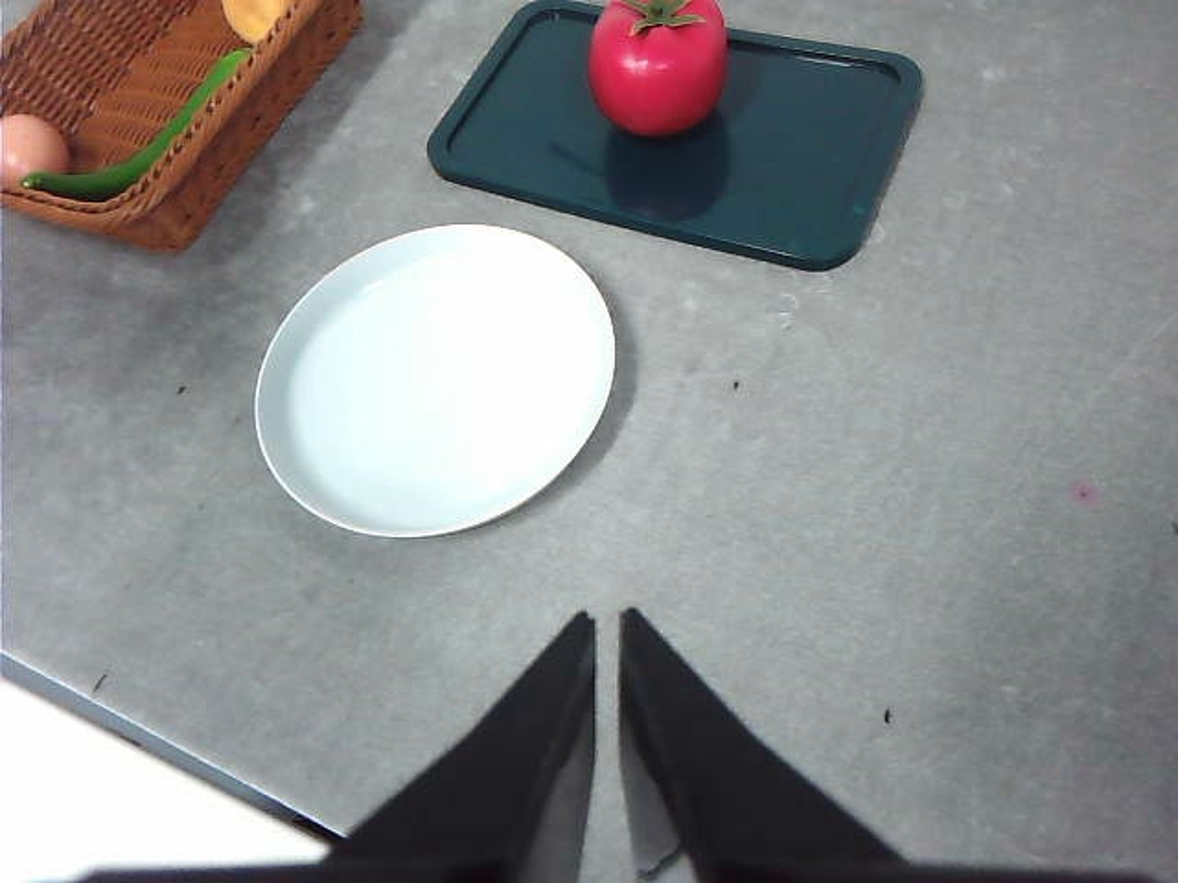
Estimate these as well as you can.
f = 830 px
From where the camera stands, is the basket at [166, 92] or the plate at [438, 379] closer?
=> the plate
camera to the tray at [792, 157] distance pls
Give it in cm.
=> 47.0 centimeters
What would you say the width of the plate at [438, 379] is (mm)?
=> 187 millimeters
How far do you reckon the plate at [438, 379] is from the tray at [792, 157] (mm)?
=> 234 millimeters
